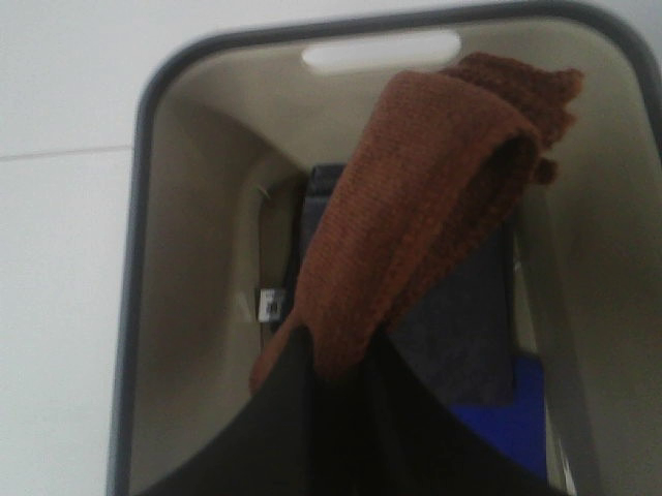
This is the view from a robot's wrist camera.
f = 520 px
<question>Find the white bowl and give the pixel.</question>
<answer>I can't find the white bowl in this picture.</answer>
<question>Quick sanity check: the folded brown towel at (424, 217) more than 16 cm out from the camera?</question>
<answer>No.</answer>
